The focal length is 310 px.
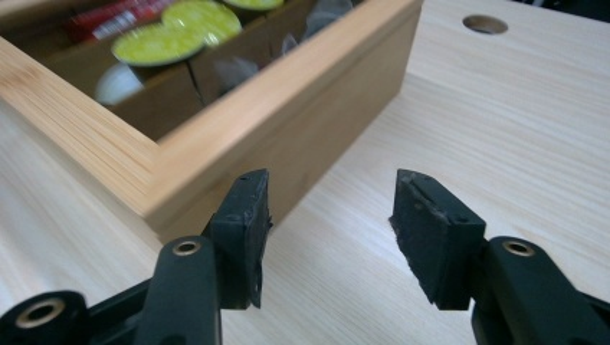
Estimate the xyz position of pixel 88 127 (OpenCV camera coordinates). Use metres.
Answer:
(-0.089, -0.019, 0.128)

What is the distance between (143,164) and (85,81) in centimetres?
13.4

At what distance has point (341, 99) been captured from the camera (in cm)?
18.6

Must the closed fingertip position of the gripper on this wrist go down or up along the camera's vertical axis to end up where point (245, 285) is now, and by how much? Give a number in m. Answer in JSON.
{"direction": "down", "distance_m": 0.020}

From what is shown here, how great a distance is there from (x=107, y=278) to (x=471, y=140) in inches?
10.48

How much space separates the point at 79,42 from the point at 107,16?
0.093 feet

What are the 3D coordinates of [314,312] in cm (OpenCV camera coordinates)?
(0.5, 7.4, 16.5)

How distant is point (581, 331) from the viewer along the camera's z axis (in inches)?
1.81

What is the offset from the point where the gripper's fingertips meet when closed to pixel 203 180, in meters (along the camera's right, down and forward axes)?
(-0.047, -0.003, 0.005)

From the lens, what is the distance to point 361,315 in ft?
0.536

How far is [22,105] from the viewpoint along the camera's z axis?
13.8 cm

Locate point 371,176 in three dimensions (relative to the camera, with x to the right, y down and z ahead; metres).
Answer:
(0.048, 0.003, 0.222)

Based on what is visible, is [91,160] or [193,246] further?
[91,160]

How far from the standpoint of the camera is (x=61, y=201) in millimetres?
211

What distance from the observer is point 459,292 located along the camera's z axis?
7.4 cm

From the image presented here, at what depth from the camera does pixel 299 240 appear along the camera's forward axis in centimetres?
19.1

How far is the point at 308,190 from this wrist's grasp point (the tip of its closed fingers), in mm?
99

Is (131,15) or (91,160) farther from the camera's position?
(131,15)

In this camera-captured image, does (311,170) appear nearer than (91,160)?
No

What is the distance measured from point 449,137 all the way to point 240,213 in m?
0.219

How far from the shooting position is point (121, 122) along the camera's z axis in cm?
13.0

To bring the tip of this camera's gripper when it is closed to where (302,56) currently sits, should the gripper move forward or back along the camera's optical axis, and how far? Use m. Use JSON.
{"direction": "forward", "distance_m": 0.049}

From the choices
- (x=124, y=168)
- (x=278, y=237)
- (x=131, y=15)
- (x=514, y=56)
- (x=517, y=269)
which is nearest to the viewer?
(x=517, y=269)

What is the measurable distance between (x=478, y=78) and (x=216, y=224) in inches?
12.19

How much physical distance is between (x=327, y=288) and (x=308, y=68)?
11.8cm

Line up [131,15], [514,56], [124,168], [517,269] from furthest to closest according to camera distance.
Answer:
[514,56] → [131,15] → [124,168] → [517,269]

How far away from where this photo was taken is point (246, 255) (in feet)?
0.233
